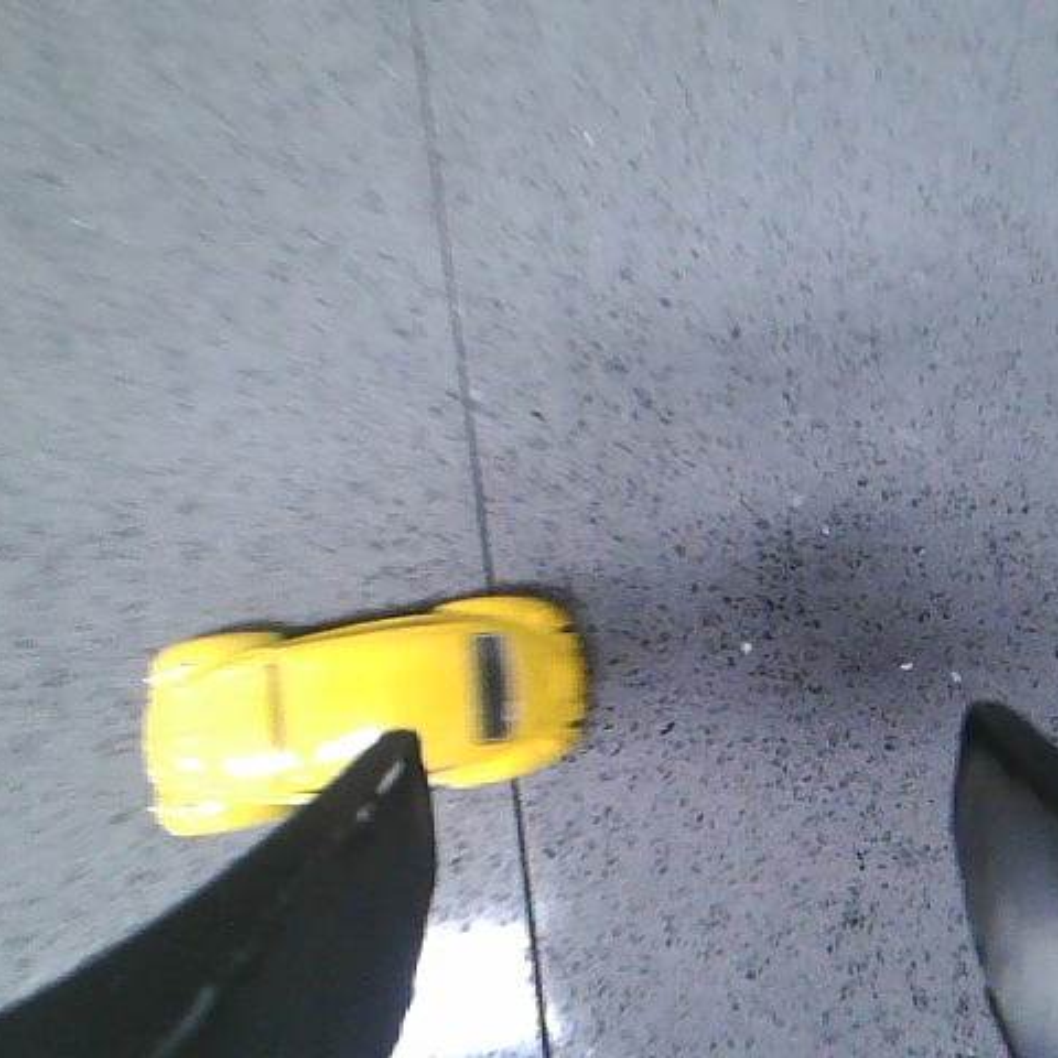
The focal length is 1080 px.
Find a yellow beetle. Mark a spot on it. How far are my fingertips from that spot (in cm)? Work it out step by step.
Where the fingertips would meet: pixel (713, 801), depth ≈ 11.7 cm
Yellow beetle: pixel (258, 715), depth ≈ 26.0 cm
Forward = object depth - fingertip depth = 26.0 - 11.7 = 14.3 cm
Right of the fingertips ≈ -10.4 cm
Down from the fingertips ≈ 1.8 cm
Straight-line distance = sqrt(forward^2 + right^2 + down^2) = sqrt(14.3^2 + (-10.4)^2 + 1.8^2) = 17.8 cm
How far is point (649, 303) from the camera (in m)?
0.312
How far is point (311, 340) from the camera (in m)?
0.300
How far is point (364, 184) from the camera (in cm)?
30.9
